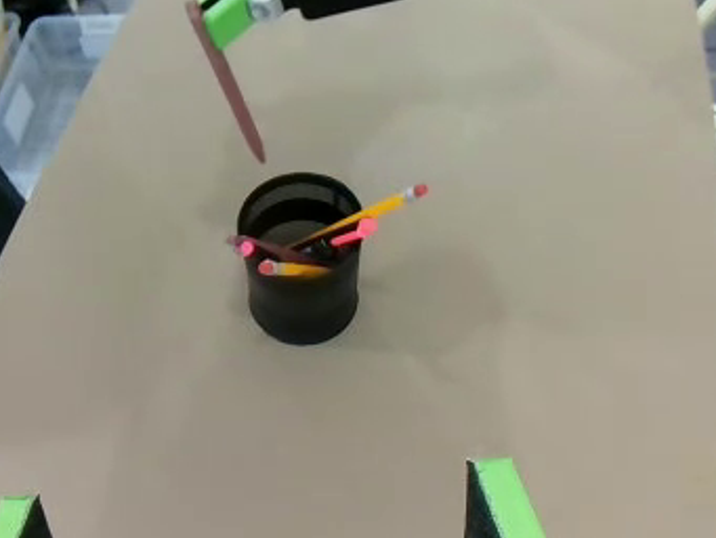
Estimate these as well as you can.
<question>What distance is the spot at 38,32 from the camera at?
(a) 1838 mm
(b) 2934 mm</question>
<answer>(a) 1838 mm</answer>
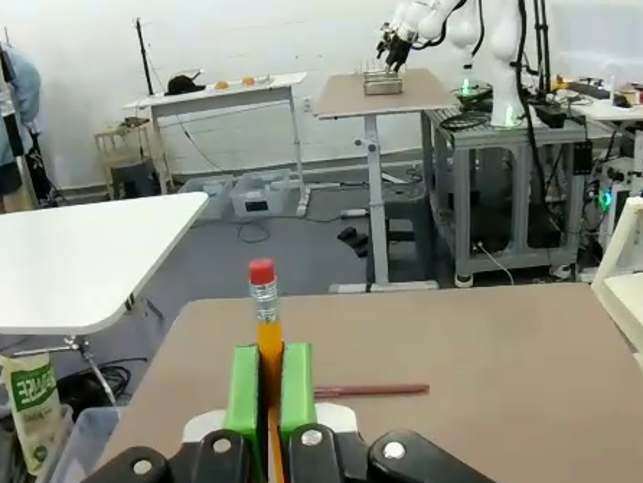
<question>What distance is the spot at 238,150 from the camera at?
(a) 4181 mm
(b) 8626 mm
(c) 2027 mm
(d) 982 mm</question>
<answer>(a) 4181 mm</answer>
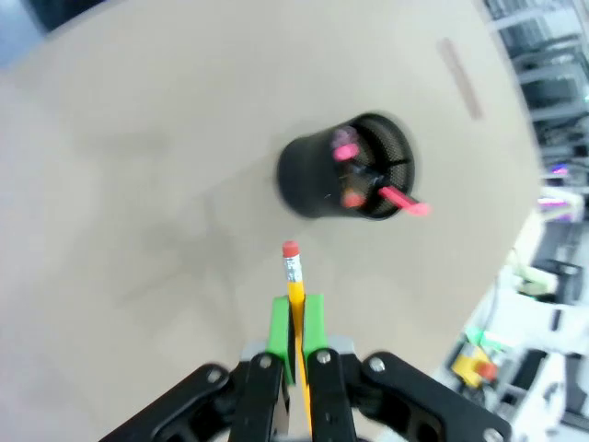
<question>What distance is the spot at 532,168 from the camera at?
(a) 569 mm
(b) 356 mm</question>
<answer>(a) 569 mm</answer>
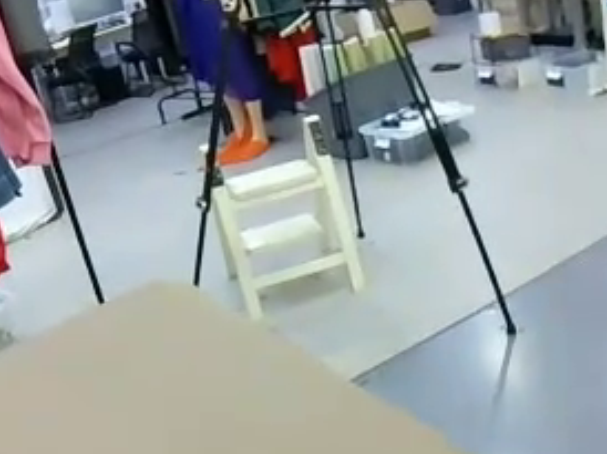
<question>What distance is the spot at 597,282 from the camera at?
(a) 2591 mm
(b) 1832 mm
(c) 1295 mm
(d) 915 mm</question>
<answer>(a) 2591 mm</answer>
